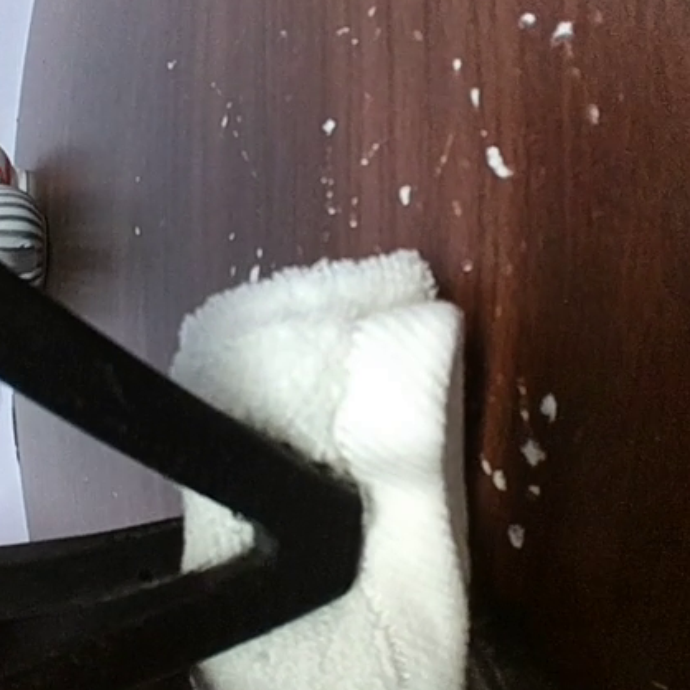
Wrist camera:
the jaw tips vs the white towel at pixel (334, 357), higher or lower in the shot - Lower.
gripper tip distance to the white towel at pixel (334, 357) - 5.5 centimetres.
